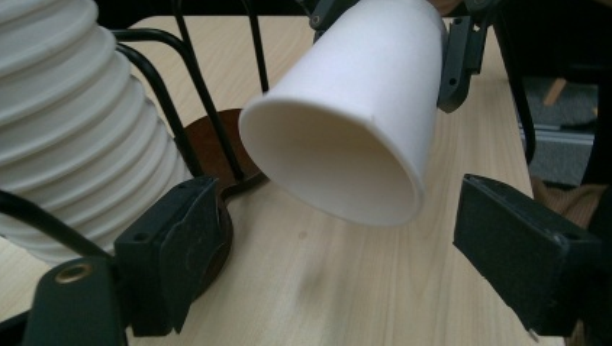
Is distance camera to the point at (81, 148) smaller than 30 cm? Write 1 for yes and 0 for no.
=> 1
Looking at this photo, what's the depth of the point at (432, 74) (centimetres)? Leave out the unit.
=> 12.9
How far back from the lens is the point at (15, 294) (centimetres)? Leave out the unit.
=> 20.7
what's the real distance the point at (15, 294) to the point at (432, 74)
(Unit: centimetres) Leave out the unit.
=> 28.4
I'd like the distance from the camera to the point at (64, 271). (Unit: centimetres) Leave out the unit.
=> 6.2
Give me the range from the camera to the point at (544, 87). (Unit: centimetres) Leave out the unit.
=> 138.5
